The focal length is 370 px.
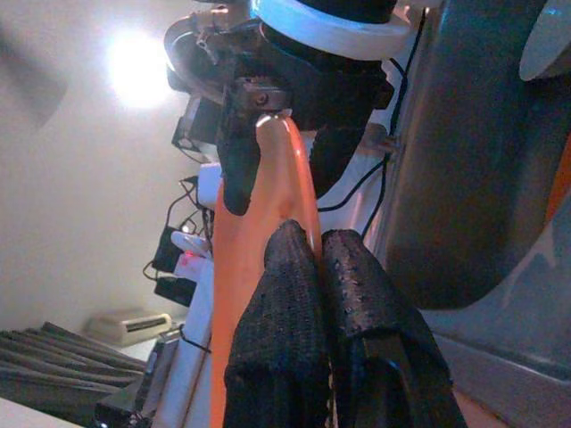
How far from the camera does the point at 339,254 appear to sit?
78mm

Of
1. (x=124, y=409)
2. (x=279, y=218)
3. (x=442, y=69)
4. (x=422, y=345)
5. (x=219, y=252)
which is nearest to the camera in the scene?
(x=422, y=345)

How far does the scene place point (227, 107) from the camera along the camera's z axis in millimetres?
166

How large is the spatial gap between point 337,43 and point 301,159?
5.1 centimetres

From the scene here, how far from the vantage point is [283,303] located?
2.60 inches

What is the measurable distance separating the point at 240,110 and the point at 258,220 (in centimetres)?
5.2

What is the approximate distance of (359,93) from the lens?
15.7cm

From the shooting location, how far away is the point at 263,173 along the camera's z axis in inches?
6.23

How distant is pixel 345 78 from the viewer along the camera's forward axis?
0.482 ft

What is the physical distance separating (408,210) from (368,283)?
0.429m

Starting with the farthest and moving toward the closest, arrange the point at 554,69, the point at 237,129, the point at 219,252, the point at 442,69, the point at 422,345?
the point at 442,69 → the point at 554,69 → the point at 219,252 → the point at 237,129 → the point at 422,345

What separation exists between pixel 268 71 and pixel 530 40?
47.9cm

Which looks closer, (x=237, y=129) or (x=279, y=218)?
(x=279, y=218)

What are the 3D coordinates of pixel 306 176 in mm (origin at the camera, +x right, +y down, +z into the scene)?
(6, -12, 106)

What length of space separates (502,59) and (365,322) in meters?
0.555

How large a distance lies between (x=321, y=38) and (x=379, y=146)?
41.9cm

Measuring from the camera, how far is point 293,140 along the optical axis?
4.75 inches

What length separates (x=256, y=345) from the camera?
6.0 cm

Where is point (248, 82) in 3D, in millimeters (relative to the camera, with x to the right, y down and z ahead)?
(-16, -56, 151)

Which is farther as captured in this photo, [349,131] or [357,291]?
[349,131]

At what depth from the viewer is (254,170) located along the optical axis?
0.185 metres

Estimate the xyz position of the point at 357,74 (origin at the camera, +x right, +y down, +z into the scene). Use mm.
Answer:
(29, -58, 147)

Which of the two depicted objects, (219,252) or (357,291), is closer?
(357,291)
